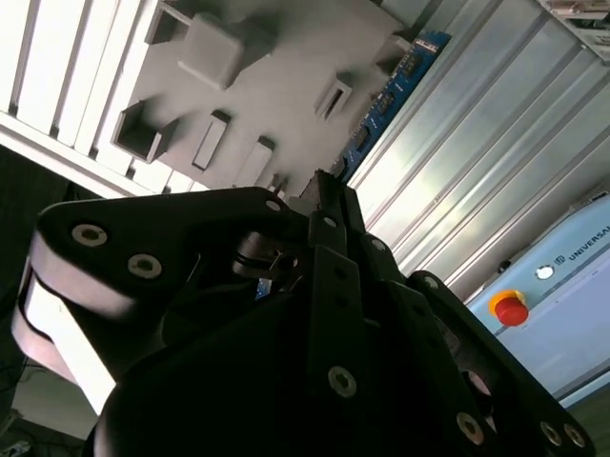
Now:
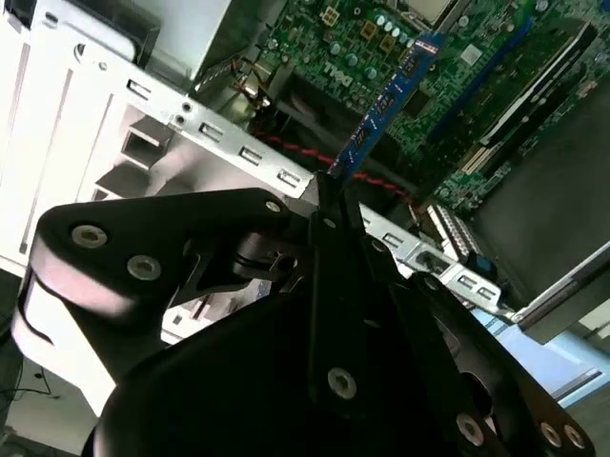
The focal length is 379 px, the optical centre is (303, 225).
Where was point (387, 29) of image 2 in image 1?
out of view
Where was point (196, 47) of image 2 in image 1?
out of view
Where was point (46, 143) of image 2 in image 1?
out of view
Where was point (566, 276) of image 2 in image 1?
out of view
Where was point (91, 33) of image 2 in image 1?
out of view
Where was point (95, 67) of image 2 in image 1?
out of view
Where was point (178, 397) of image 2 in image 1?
on the gripper
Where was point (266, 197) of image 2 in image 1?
on the gripper
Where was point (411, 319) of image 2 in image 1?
on the gripper
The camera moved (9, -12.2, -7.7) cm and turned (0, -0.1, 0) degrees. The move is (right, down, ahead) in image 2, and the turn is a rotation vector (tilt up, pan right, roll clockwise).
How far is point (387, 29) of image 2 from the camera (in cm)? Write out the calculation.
In image 1: out of view, so can't triangulate
Depth ~ 28.7 cm
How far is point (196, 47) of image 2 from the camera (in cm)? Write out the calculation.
In image 1: out of view, so can't triangulate
Depth ~ 17.8 cm
